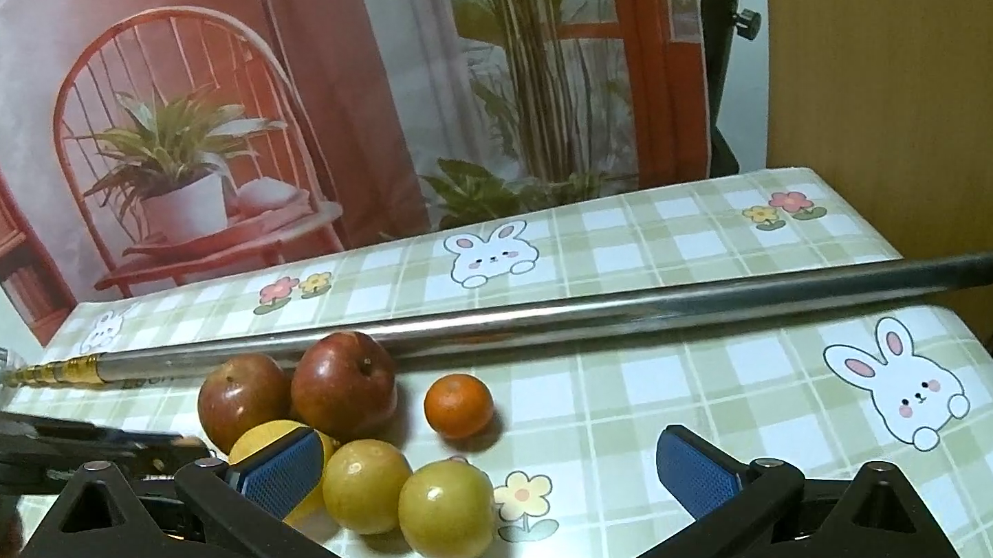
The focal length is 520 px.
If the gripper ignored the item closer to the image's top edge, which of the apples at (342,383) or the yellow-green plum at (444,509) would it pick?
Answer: The yellow-green plum.
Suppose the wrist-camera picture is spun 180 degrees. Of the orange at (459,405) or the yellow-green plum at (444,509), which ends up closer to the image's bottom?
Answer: The orange.
